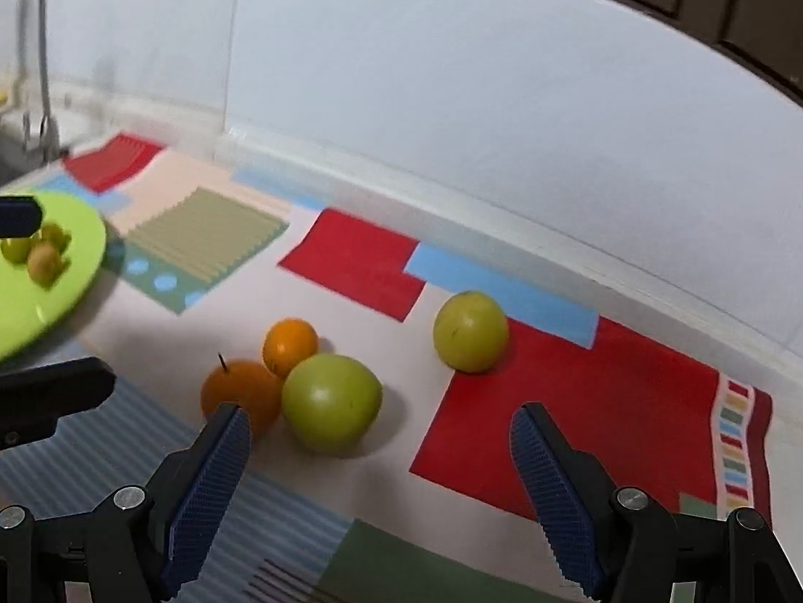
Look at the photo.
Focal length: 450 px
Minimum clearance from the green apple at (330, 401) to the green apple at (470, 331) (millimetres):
75 millimetres
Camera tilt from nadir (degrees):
51°
